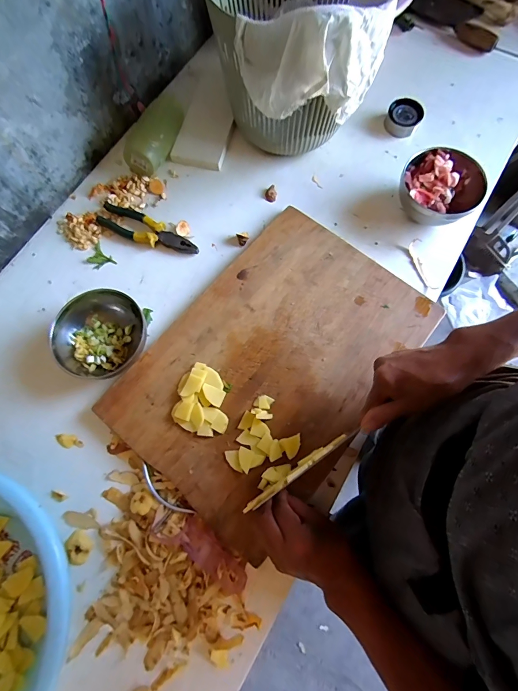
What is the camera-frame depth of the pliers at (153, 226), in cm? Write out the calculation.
Opposite edges: (104, 210), (198, 248)
True size across the view ≈ 18.5 cm
Size in the image = √((198 − 104)² + (248 − 210)²) = 101 px
Focal length ≈ 340 px
Distance from the camera = focal length × true size / size in the image = 340 × 18.5 / 101 = 62.3 cm
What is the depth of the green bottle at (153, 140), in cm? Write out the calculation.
Opposite edges: (172, 96), (134, 172)
True size across the view ≈ 16.1 cm
Size in the image = √((172 − 134)² + (172 − 96)²) = 85 px
Distance from the camera = focal length × true size / size in the image = 340 × 16.1 / 85 = 64.4 cm
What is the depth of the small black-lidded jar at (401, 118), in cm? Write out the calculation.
Opposite edges: (403, 97), (403, 138)
True size across the view ≈ 8.1 cm
Size in the image = 138 − 97 = 41 px
Distance from the camera = focal length × true size / size in the image = 340 × 8.1 / 41 = 67.2 cm
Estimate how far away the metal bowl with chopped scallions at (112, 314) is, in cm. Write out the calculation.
Opposite edges: (49, 334), (147, 334)
True size across the view ≈ 15.6 cm
Size in the image = 147 − 49 = 98 px
Distance from the camera = focal length × true size / size in the image = 340 × 15.6 / 98 = 54.1 cm
